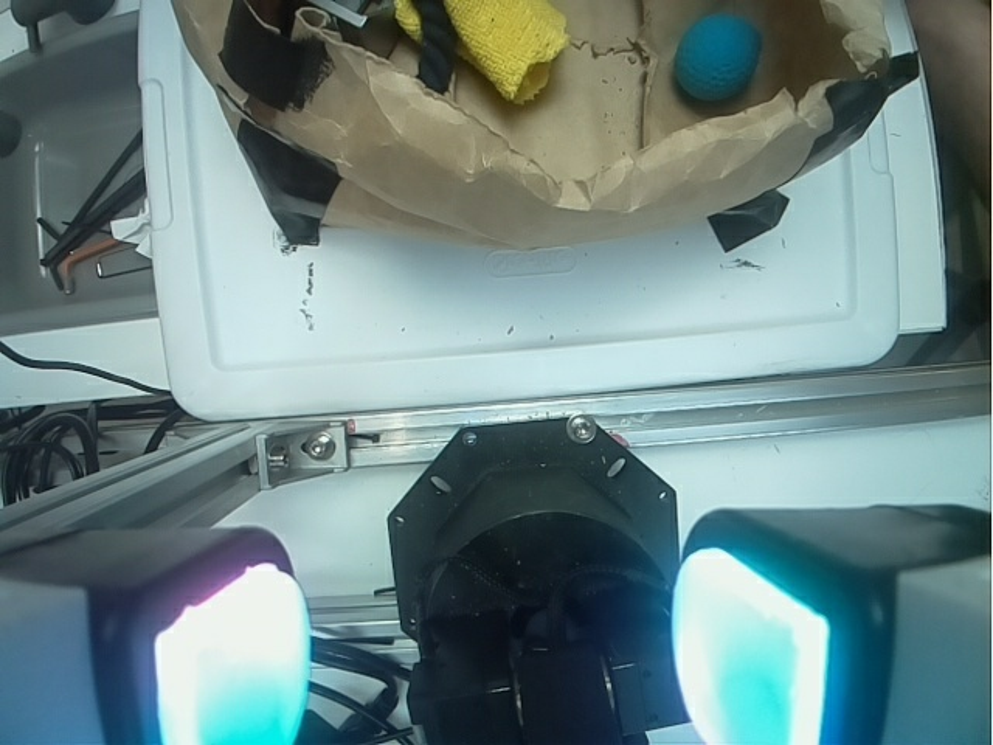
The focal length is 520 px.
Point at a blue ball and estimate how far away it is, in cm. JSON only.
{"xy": [719, 50], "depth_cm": 24.3}
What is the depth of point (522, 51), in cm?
24.4
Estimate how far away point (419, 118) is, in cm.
15.4
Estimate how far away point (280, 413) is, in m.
0.304
